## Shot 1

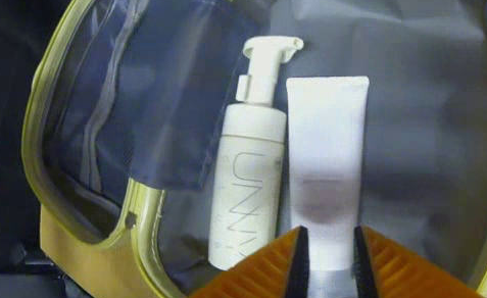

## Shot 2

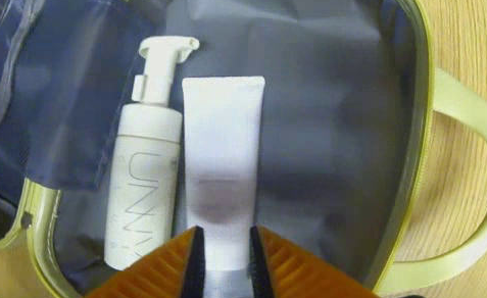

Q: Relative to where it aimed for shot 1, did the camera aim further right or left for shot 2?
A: Right.
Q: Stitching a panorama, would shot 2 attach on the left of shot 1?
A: No.
